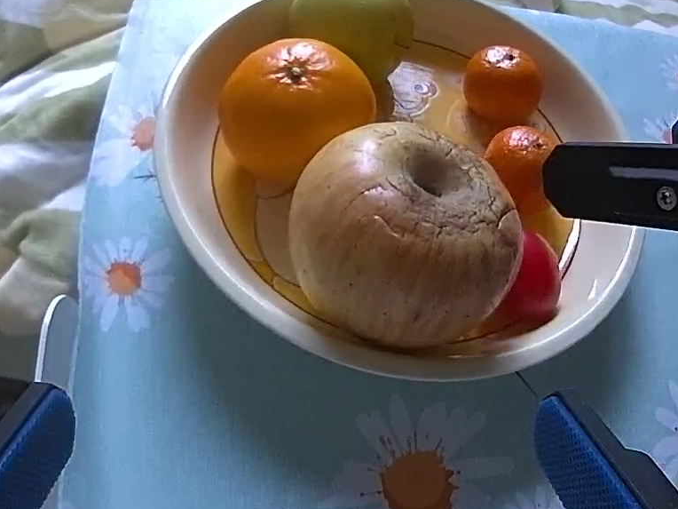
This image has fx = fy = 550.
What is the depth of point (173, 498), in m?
0.16
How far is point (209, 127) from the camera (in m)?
0.22
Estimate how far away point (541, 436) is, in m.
0.10
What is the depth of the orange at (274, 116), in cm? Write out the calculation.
Actual span ≈ 5.5 cm
Edges: (230, 152), (348, 57)
Apparent span = √((348 - 230)² + (152 - 57)²) = 151 px
Distance = focal length · actual span / apparent span = 550 · 5.5 / 151 = 20.0 cm
